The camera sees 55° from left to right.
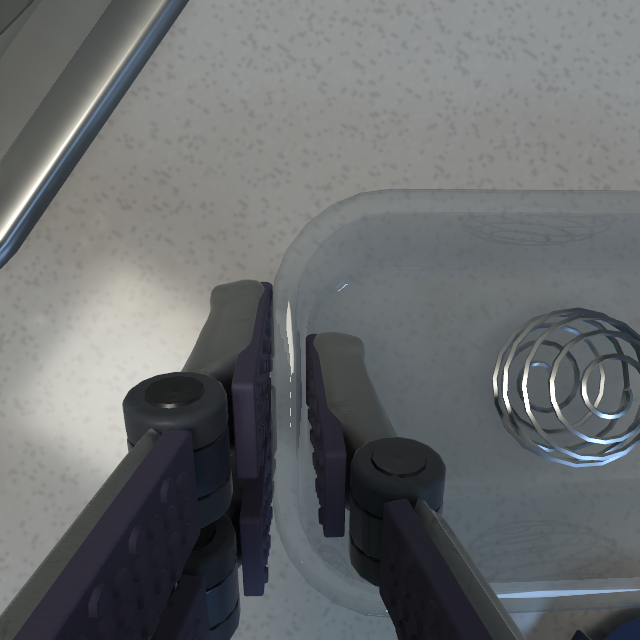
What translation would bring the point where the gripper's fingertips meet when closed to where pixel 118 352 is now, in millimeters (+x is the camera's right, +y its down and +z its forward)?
(-55, -8, 54)

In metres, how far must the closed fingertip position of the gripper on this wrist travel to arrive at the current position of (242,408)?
0.037

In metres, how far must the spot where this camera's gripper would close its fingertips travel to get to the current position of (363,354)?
0.019

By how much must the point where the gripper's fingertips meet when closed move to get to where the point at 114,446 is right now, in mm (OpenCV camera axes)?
(-55, 20, 53)

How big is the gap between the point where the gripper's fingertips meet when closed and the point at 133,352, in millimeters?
74

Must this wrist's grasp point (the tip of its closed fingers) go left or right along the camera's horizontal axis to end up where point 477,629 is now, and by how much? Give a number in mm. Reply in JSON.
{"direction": "right", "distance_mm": 24}

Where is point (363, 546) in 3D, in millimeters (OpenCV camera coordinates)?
(7, 36, 97)

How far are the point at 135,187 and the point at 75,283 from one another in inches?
1.35

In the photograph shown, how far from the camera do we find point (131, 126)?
7.40 inches

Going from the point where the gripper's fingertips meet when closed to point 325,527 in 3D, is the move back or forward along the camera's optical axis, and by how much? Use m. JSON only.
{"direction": "back", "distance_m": 0.026}

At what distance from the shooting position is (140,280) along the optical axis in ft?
0.612

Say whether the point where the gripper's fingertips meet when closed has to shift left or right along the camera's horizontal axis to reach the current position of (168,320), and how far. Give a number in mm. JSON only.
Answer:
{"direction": "left", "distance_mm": 40}

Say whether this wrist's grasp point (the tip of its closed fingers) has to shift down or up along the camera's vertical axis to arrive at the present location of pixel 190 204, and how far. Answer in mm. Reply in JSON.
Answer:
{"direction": "up", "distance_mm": 53}

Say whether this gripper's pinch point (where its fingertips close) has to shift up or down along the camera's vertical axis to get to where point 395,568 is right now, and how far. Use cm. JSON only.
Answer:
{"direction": "down", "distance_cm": 1.7}

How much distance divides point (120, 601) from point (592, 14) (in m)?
0.216

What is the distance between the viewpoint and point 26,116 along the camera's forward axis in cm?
18.3

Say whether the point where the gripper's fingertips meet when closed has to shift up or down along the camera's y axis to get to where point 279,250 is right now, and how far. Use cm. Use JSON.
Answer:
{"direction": "up", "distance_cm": 3.9}

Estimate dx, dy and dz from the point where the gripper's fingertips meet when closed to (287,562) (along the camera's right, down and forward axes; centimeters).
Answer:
(-0.4, 5.6, 5.5)

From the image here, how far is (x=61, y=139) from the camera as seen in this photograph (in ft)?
0.598
